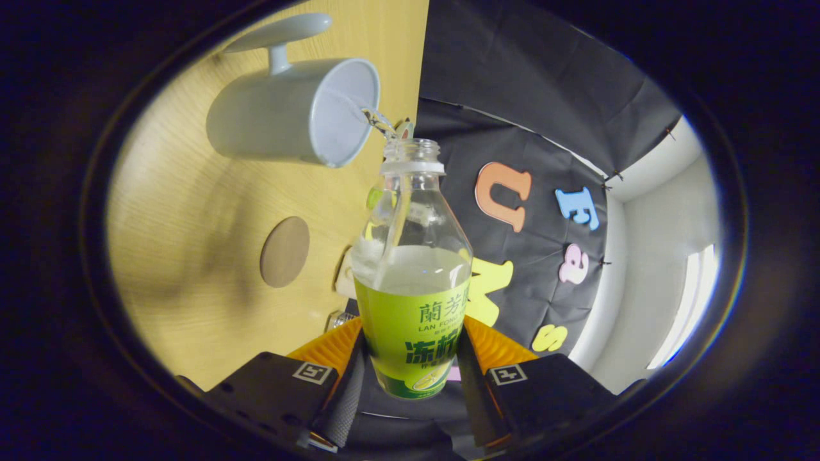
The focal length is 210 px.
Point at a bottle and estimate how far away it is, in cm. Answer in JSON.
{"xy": [411, 253], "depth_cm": 9.0}
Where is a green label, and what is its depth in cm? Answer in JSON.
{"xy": [411, 324], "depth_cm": 8.9}
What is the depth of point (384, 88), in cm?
36.5
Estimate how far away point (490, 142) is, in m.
0.814
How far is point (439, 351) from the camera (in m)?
0.099
